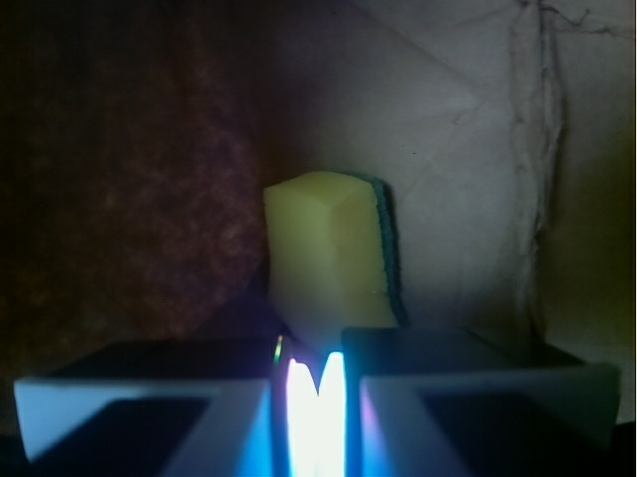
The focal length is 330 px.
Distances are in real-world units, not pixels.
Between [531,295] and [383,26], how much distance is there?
87 millimetres

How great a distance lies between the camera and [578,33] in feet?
0.209

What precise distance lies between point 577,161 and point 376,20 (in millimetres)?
65

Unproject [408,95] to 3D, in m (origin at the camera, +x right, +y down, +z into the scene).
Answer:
(0.030, -0.042, 0.091)

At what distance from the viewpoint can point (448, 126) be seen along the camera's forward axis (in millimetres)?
88

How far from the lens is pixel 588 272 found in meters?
0.079

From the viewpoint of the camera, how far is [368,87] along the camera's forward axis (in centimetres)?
9.8

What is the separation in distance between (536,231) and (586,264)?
0.049ft

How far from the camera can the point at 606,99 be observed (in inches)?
2.58

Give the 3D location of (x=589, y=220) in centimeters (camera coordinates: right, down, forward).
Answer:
(7.1, -0.6, 7.6)

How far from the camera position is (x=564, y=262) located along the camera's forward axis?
82 millimetres

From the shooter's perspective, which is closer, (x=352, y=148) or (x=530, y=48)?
(x=530, y=48)

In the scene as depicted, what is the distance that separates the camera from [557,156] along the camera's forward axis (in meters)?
0.076

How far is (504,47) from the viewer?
0.237 ft

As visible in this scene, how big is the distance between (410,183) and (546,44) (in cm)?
4.8

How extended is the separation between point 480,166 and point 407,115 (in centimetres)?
2.5

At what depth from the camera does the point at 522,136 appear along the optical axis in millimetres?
78

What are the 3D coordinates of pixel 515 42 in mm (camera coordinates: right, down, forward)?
(49, -47, 71)

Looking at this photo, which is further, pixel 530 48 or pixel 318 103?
pixel 318 103

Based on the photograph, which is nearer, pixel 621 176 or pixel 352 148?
pixel 621 176
